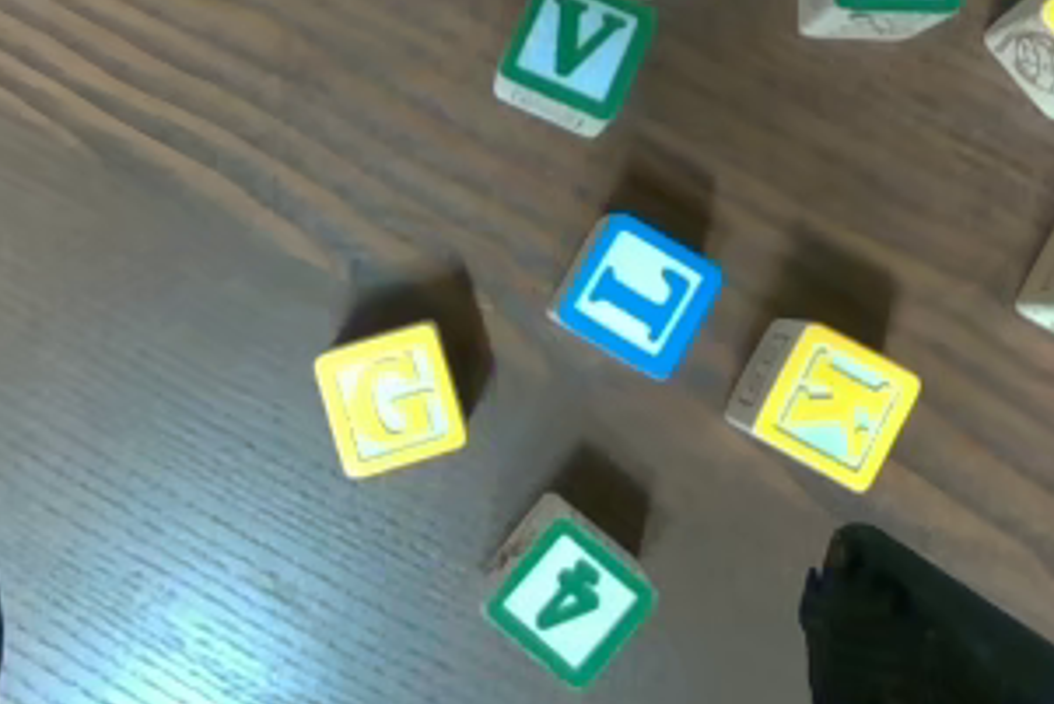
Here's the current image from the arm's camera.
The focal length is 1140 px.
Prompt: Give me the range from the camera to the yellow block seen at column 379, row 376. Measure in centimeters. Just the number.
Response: 27.0

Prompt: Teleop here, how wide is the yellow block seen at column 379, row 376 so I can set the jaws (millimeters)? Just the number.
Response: 30

